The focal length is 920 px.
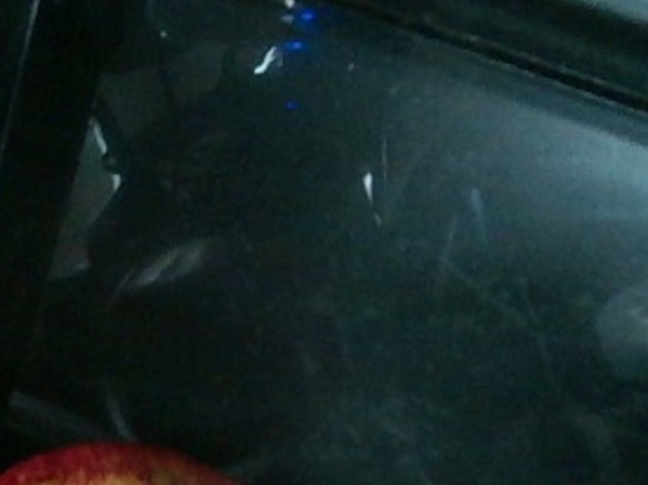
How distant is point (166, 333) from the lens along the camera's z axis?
20.2cm

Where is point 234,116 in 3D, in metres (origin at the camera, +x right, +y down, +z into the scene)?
(-0.019, -0.026, 0.191)

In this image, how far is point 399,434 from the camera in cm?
20.8

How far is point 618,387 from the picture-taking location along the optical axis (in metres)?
0.20

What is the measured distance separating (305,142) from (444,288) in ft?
0.14

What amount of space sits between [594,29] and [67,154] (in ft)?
0.35

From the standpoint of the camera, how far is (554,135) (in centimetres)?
19.2

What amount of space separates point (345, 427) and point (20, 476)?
0.09 metres

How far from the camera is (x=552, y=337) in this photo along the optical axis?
0.664ft

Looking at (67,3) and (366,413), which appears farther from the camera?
(366,413)

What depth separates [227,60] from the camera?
188mm

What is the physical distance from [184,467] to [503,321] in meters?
0.08

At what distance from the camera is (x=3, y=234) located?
197 mm

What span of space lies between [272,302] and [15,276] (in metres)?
0.06

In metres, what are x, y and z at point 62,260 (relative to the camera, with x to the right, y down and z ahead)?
(-0.058, 0.004, 0.198)

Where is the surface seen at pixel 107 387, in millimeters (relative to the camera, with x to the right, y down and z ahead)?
(-50, 33, 205)

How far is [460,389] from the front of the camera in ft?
0.67

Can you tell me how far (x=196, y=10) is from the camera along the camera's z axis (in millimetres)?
186

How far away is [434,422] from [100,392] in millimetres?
76

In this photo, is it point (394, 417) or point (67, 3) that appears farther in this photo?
point (394, 417)
